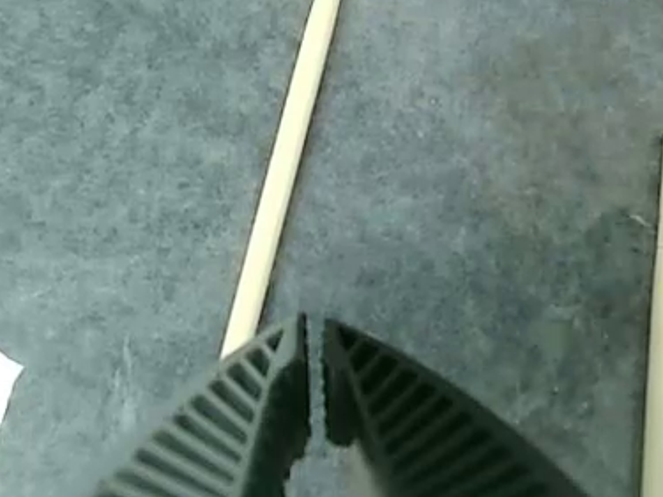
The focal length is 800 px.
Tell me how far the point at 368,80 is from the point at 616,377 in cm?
8.5

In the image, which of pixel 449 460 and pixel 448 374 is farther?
pixel 448 374

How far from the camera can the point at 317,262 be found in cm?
16.6

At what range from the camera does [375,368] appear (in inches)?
4.60

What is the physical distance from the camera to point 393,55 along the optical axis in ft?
0.55

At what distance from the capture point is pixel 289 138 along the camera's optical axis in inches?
6.42

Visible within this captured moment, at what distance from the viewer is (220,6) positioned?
162 mm

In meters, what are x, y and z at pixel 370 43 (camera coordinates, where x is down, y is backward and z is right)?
(-0.043, -0.166, 0.008)

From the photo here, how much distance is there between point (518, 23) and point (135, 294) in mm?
99

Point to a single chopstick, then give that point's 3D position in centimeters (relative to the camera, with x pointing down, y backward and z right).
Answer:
(287, 140), at (-2.2, -16.3, -0.9)

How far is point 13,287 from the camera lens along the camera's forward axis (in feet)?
0.52

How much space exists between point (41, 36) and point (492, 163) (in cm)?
9.5

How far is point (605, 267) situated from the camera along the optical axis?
175 mm

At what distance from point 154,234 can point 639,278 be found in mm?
106

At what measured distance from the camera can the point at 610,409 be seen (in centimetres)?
17.6

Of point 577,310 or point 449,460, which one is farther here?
point 577,310

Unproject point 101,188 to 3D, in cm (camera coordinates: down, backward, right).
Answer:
(-1.2, -16.0, -4.5)
